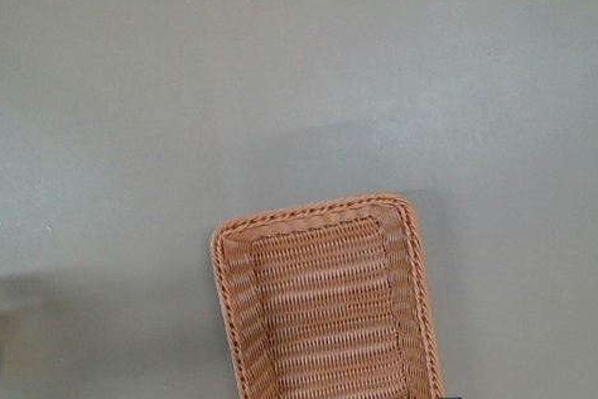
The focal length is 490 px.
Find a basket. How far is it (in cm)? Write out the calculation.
Location: (321, 285)
Endpoints: (233, 357), (432, 323)
Apparent span = √((432 - 233)² + (357 - 323)²) = 202 px
Physical span ≈ 24.0 cm
Distance = focal length · physical span / apparent span = 490 · 24.0 / 202 = 58.2 cm
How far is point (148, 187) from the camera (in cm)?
62.7
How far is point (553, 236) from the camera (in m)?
0.62
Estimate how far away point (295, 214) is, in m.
0.58
